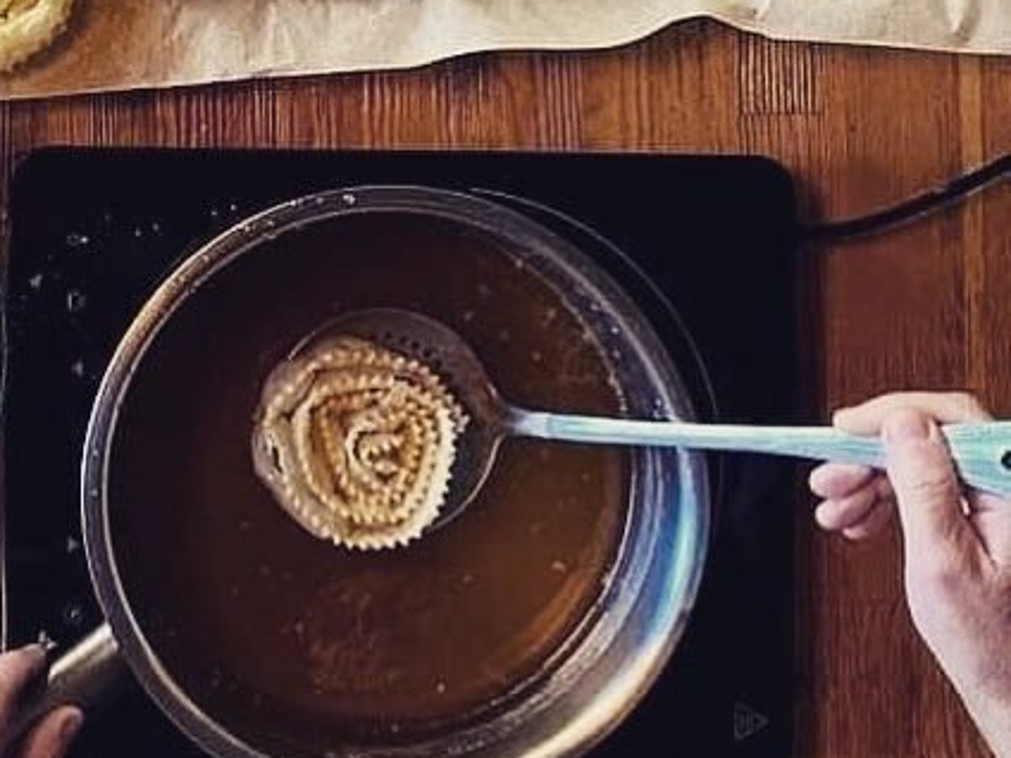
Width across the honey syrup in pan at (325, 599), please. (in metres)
0.2 m.
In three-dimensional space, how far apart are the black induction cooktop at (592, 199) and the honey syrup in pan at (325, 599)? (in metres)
0.2 m.
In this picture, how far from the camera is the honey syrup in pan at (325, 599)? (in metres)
1.3 m.
